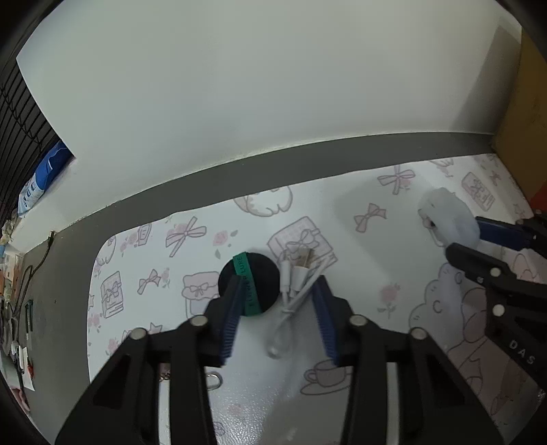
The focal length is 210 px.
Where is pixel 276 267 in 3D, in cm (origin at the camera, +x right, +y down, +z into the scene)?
(-0.1, 2.6, 13.0)

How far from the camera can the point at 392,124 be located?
0.598 ft

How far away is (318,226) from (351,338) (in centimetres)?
8.9

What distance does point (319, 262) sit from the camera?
5.36 inches

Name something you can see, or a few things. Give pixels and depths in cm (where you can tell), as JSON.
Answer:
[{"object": "black puff", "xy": [251, 284], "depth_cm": 12.2}, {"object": "folded white cable", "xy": [297, 284]}]

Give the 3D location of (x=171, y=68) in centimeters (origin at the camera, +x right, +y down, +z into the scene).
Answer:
(-8.0, -11.9, 10.9)

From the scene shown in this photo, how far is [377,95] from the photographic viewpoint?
152mm

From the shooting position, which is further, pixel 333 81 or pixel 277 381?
pixel 333 81

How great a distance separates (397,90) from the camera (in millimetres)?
145

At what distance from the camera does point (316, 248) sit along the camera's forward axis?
14.2cm

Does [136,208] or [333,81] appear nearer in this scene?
[333,81]

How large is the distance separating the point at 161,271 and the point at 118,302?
0.062 meters

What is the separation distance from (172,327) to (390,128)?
275mm

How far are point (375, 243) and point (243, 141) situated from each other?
146 millimetres

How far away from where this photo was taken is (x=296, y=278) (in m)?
0.128

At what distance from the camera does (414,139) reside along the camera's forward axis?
18.1 centimetres

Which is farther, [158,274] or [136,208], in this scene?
[136,208]

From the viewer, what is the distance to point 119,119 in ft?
0.425
